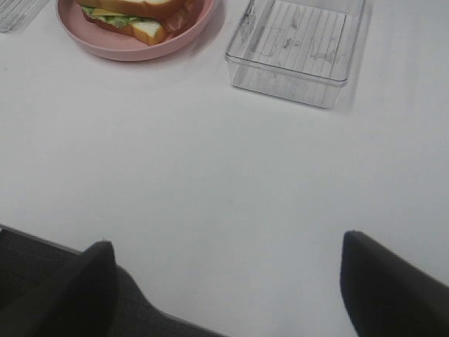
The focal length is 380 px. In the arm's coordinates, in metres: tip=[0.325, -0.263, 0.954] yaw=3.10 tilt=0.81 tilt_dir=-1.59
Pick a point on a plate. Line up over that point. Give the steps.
Plate: at (105, 44)
Spot straight below the gripper: (223, 315)
Offset right in the image ≈ -0.145 m
Offset up in the image ≈ 0.320 m
Image right, in the arm's axes = (cos(yaw), sin(yaw)) = (cos(3.10), sin(3.10)) = (-0.999, 0.042)
Image up, in the arm's axes = (-sin(yaw), cos(yaw)) = (-0.042, -0.999)
Move = offset right × image right + offset up × image up = -0.145 × (-0.999, 0.042) + 0.320 × (-0.042, -0.999) = (0.131, -0.326) m
Target = tip + move = (0.325, -0.263) + (0.131, -0.326) = (0.456, -0.589) m
Length of the move = √(0.131² + (-0.326)²) = 0.351 m
Lined up already (within 0.02 m)? 0.351 ≥ 0.02, so no
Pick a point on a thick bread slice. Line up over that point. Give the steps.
Thick bread slice: at (140, 4)
Spot straight below the gripper: (223, 315)
Offset right in the image ≈ -0.095 m
Offset up in the image ≈ 0.340 m
Image right, in the arm's axes = (cos(yaw), sin(yaw)) = (cos(3.10), sin(3.10)) = (-0.999, 0.042)
Image up, in the arm's axes = (-sin(yaw), cos(yaw)) = (-0.042, -0.999)
Move = offset right × image right + offset up × image up = -0.095 × (-0.999, 0.042) + 0.340 × (-0.042, -0.999) = (0.081, -0.344) m
Target = tip + move = (0.325, -0.263) + (0.081, -0.344) = (0.406, -0.607) m
Length of the move = √(0.081² + (-0.344)²) = 0.353 m
Lined up already (within 0.02 m)? 0.353 ≥ 0.02, so no
